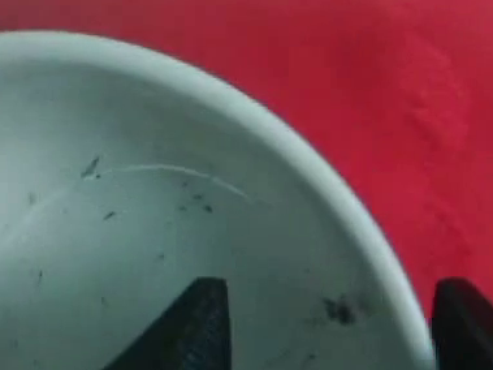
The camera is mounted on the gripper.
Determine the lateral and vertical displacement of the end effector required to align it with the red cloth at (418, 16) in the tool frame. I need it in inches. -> Go 0.7in right and 2.0in up.
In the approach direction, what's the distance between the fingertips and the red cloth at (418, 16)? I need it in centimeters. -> Looks like 4.0cm.
